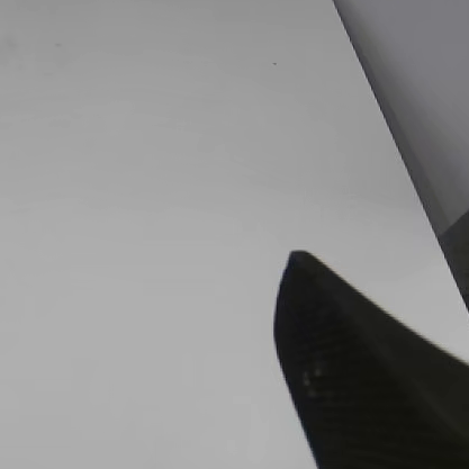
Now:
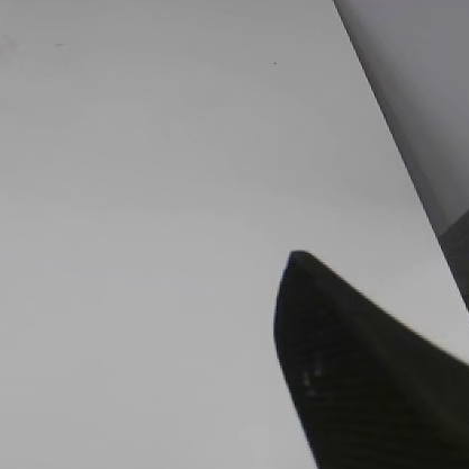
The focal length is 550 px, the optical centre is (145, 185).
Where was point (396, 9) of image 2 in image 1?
[395, 8]
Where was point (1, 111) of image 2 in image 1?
[0, 112]
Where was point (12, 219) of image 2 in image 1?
[11, 220]
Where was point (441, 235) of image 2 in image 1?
[441, 235]
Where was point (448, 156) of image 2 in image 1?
[447, 156]
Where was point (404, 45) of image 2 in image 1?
[403, 45]
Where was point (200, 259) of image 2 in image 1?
[199, 259]
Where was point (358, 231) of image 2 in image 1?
[357, 231]
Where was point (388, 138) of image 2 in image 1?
[388, 138]
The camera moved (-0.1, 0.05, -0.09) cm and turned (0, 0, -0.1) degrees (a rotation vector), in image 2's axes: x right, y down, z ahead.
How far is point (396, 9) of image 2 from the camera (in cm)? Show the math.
Match in image 1: (395, 8)
Lens distortion: small
With the camera's turn undone = (395, 8) rotated by (0, 0, 0.1) degrees = (395, 8)
Shift in x = 395 − 396 = -1 px, too small to triangulate
Estimated depth ≈ 51.9 cm
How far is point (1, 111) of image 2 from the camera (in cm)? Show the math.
Match in image 1: (0, 112)
Lens distortion: small
With the camera's turn undone = (0, 112) rotated by (0, 0, 0.1) degrees = (0, 112)
Shift in x = 0 − 1 = -1 px, too small to triangulate
Estimated depth ≈ 42.9 cm
